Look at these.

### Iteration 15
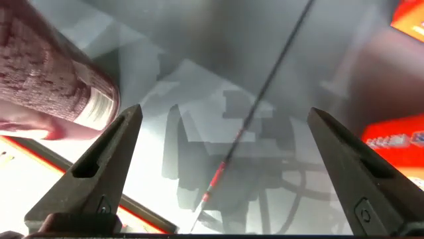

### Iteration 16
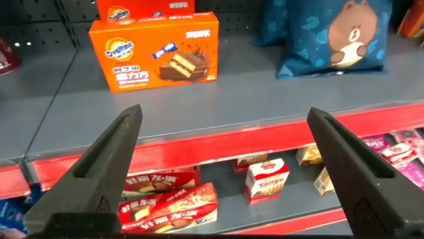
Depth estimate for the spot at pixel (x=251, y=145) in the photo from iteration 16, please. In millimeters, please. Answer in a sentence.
The spot at pixel (x=251, y=145) in the photo from iteration 16 lies at roughly 304 millimeters from the camera.
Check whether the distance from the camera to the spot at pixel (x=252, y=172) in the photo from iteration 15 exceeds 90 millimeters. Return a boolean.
True
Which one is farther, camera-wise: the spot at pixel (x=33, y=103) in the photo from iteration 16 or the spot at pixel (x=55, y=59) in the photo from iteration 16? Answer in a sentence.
From the camera's viewpoint, the farther of the spot at pixel (x=33, y=103) in the photo from iteration 16 and the spot at pixel (x=55, y=59) in the photo from iteration 16 is the spot at pixel (x=55, y=59) in the photo from iteration 16.
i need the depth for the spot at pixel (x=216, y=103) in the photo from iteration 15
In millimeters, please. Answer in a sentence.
The estimated depth of the spot at pixel (x=216, y=103) in the photo from iteration 15 from the camera is 190 millimeters.
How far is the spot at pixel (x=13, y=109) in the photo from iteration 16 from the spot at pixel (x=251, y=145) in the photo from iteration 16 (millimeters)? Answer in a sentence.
As the crow flies, the spot at pixel (x=13, y=109) in the photo from iteration 16 to the spot at pixel (x=251, y=145) in the photo from iteration 16 is 352 millimeters.
